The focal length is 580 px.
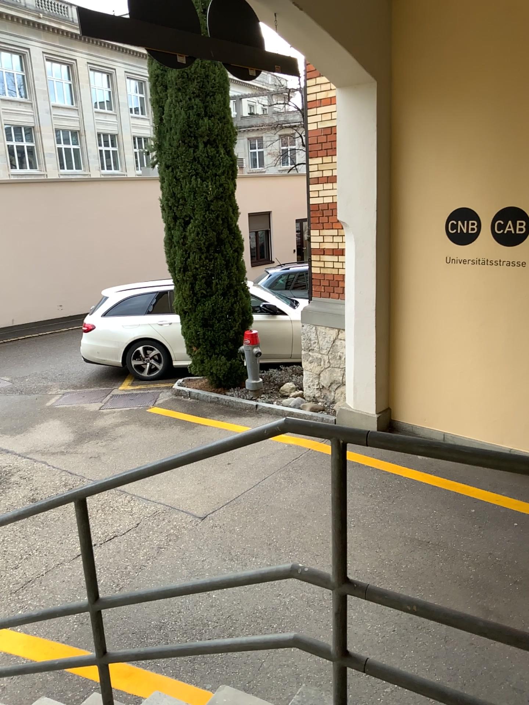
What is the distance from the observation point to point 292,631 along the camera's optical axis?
10.5 feet

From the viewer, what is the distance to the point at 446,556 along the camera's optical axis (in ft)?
13.0

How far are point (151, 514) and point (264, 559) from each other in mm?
1143

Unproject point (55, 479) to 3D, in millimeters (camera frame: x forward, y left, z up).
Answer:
(4719, 1681, -1086)

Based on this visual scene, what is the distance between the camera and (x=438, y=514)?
14.6 ft

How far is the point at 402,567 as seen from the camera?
12.6 ft

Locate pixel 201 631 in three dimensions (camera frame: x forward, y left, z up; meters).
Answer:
(3.31, 0.35, -1.62)

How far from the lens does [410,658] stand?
10.3 ft

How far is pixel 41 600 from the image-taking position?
371 centimetres

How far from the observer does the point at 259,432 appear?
5.51 feet

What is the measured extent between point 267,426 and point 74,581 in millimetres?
2971

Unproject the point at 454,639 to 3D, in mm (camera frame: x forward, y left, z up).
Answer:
(3281, -1074, -1652)

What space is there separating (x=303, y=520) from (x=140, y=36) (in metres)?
3.49

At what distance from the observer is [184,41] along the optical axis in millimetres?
3783

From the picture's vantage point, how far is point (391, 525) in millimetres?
4328

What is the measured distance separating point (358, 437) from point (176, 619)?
2443 millimetres

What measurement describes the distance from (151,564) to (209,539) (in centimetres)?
47
